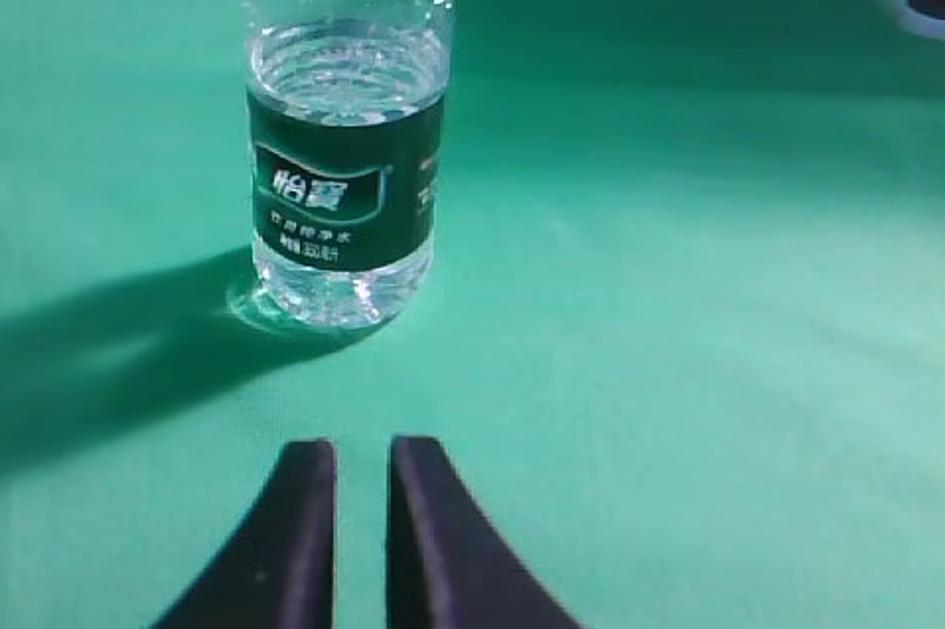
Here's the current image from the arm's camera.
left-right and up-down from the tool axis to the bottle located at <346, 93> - left by 0.4 cm, then up by 2.0 cm
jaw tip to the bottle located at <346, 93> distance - 16.2 cm
